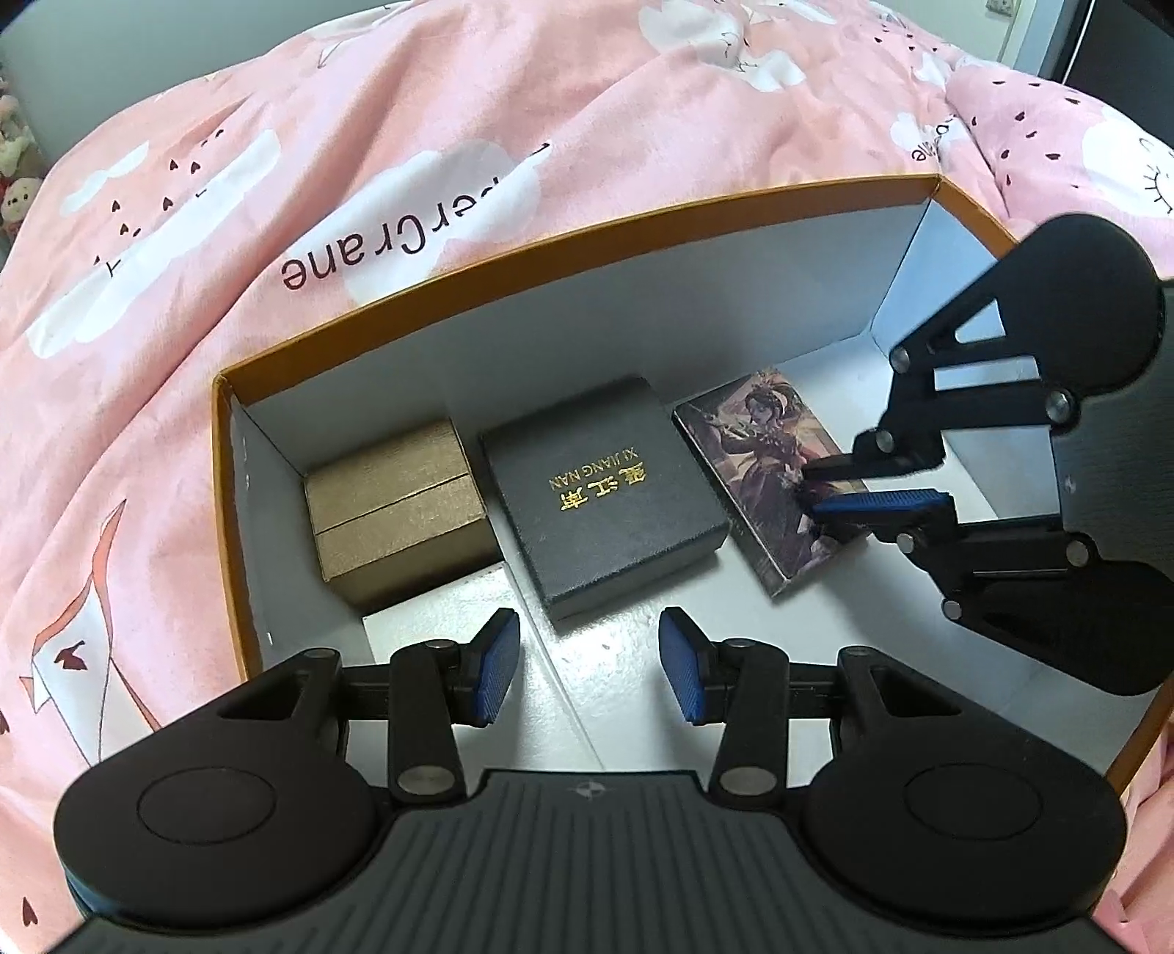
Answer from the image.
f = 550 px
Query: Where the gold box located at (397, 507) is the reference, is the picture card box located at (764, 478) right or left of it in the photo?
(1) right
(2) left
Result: 1
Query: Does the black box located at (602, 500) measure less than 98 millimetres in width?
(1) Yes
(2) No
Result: 1
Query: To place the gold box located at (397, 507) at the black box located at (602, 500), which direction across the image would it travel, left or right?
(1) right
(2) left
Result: 1
